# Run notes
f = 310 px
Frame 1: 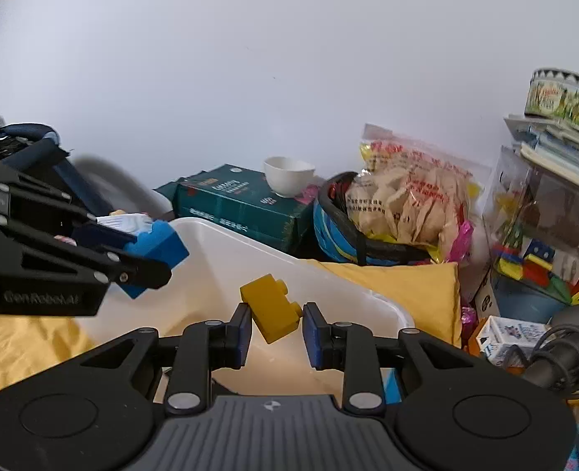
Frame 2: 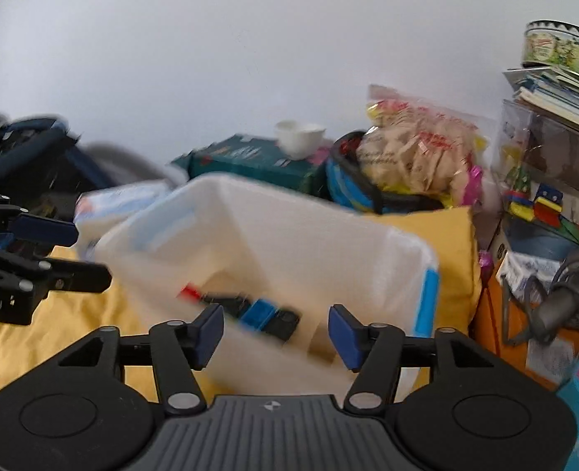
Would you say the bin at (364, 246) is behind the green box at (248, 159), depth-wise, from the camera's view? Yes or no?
no

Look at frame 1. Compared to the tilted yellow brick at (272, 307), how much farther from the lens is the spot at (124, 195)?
82.3 centimetres

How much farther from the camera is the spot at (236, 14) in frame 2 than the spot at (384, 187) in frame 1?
10.0 centimetres

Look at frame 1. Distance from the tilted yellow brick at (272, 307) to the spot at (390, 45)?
60.2 centimetres

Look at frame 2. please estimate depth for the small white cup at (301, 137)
57.3 centimetres

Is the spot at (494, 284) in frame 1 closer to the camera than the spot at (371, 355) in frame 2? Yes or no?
no

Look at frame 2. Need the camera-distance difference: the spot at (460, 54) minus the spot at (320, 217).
16.6 centimetres

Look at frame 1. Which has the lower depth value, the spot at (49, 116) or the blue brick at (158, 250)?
the blue brick at (158, 250)

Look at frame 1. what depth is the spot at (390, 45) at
51.8 centimetres

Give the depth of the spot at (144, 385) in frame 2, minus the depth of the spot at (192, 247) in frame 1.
-8.2 centimetres

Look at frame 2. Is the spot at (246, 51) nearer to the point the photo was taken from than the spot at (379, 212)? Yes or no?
no

